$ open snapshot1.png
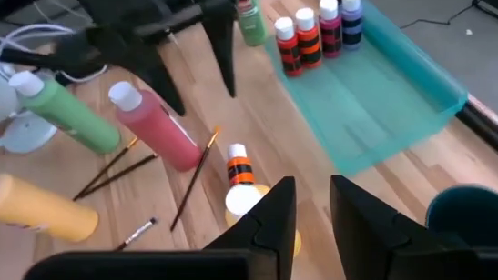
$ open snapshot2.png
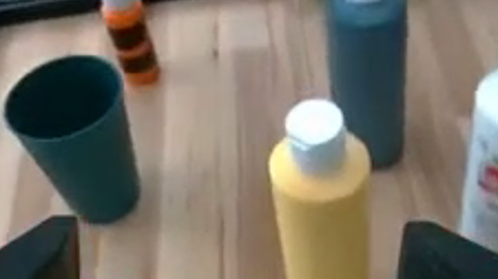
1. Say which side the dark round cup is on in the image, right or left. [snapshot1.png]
Right.
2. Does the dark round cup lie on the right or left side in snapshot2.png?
Left.
